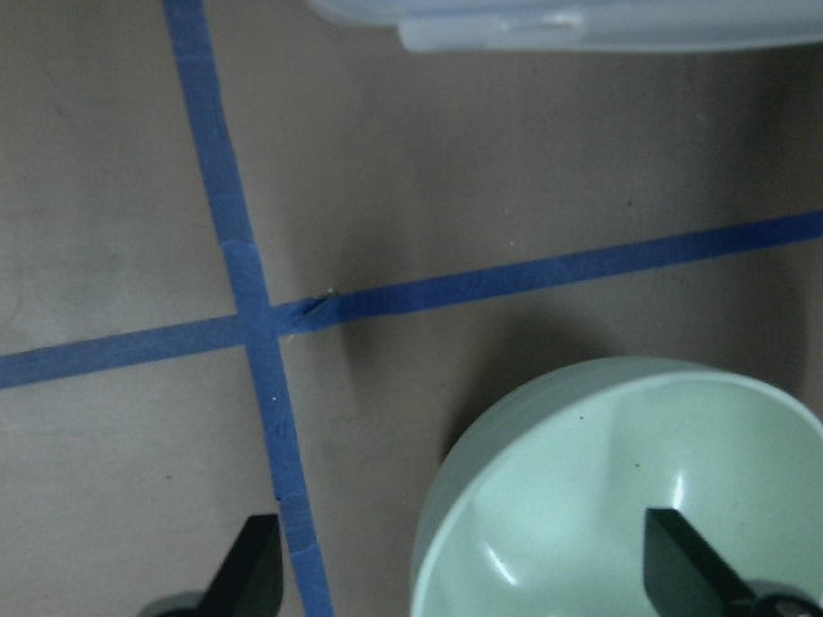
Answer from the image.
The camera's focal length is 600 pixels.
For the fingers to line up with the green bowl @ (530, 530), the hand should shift 31 mm right.
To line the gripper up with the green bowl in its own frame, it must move 30 mm down.
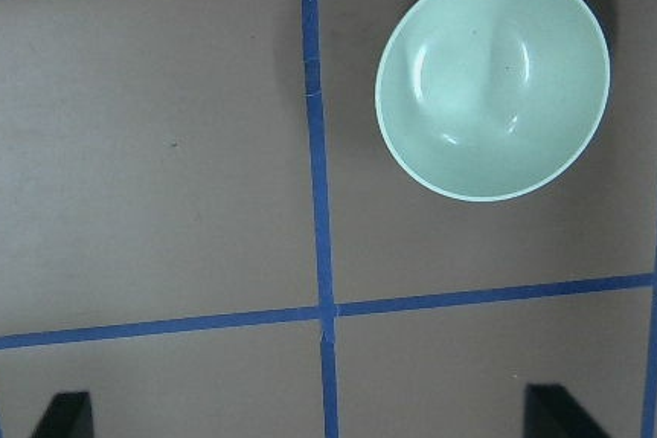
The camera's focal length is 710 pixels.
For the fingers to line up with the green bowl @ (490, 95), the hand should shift 140 mm right.
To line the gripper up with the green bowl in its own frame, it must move 58 mm up.
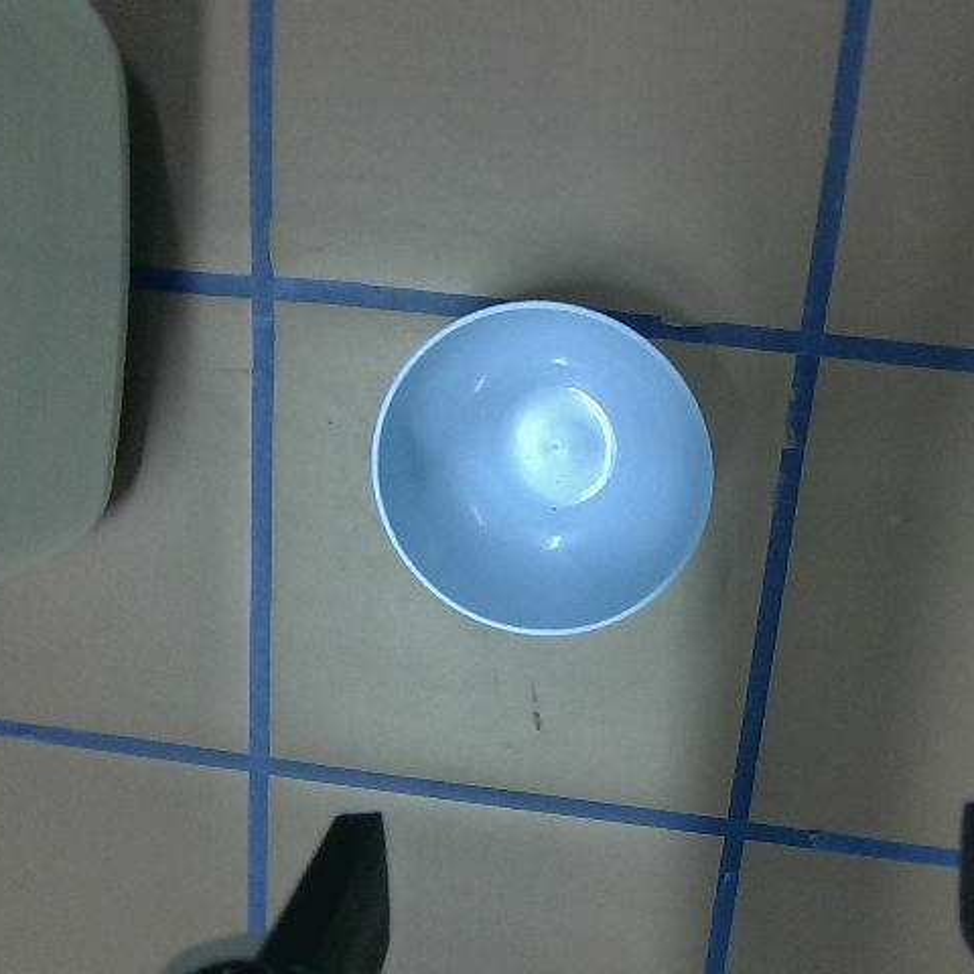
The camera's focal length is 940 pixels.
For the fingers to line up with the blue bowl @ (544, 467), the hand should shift 36 mm left.
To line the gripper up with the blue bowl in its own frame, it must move 38 mm up.
